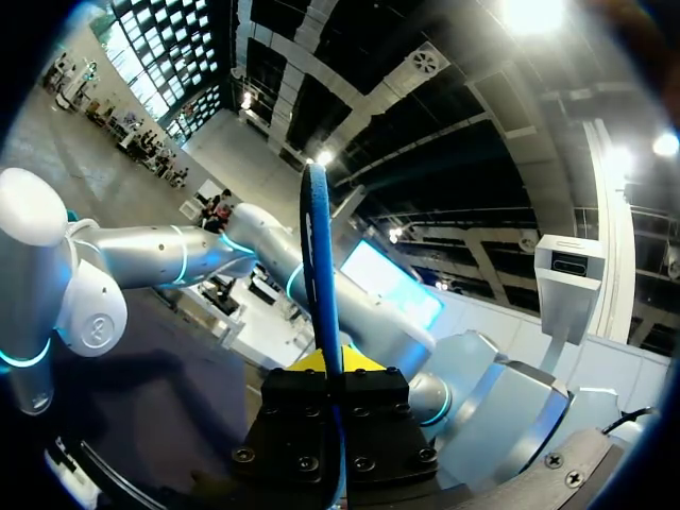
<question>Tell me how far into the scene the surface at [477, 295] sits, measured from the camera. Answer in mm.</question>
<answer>7079 mm.</answer>
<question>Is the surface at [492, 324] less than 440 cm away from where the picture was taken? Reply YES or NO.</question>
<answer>YES.</answer>
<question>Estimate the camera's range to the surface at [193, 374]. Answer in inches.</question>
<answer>22.3 in.</answer>
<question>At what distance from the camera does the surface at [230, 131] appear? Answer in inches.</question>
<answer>273.4 in.</answer>
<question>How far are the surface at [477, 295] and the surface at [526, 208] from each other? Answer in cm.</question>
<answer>426.9 cm.</answer>
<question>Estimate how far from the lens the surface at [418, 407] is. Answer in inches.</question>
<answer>14.1 in.</answer>
